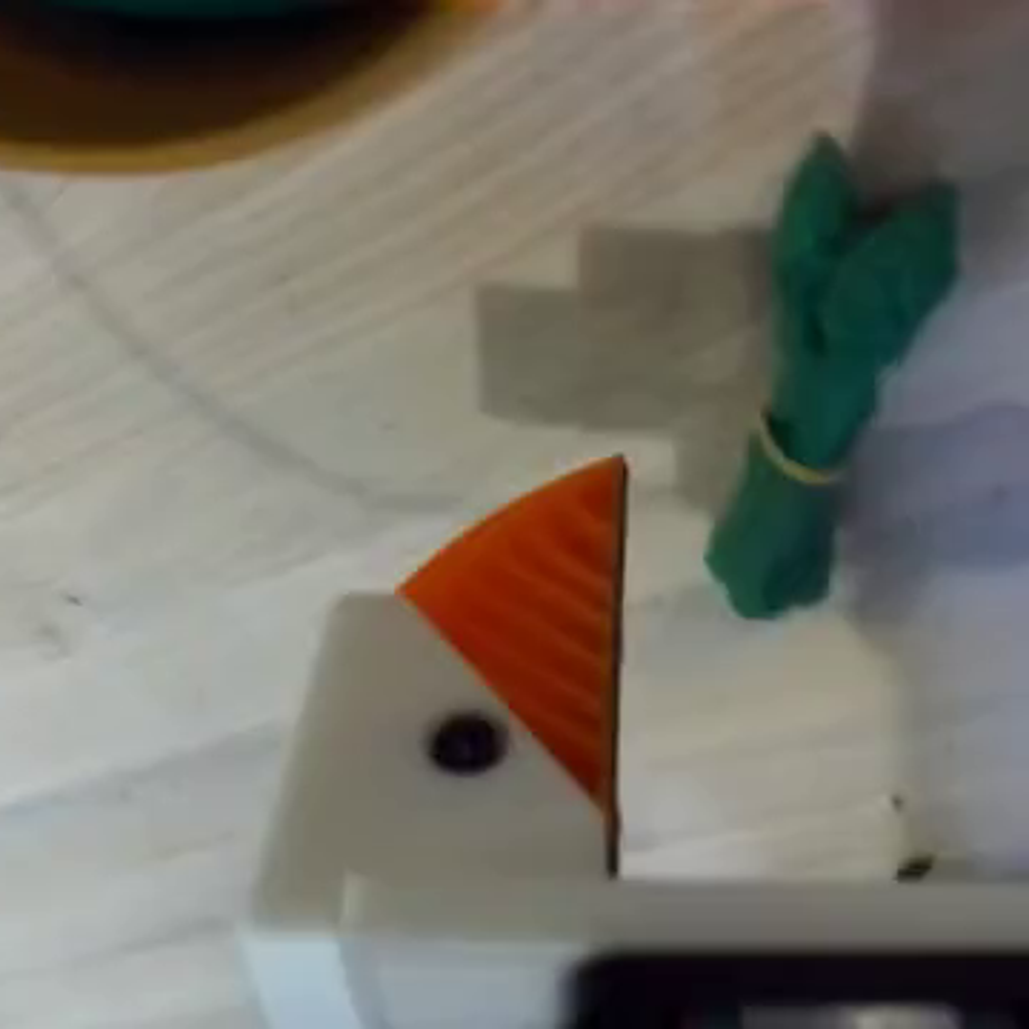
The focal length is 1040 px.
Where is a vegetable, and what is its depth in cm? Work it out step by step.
Pixel: (821, 387)
Opposite edges: (761, 618), (879, 203)
Size in the image = √((879 - 761)² + (618 - 203)²) = 431 px
Real size ≈ 8.7 cm
Depth = focal length × real size / size in the image = 1040 × 8.7 / 431 = 21.0 cm
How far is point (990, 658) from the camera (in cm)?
24.9
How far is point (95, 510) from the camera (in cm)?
27.2
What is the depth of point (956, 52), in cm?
18.4
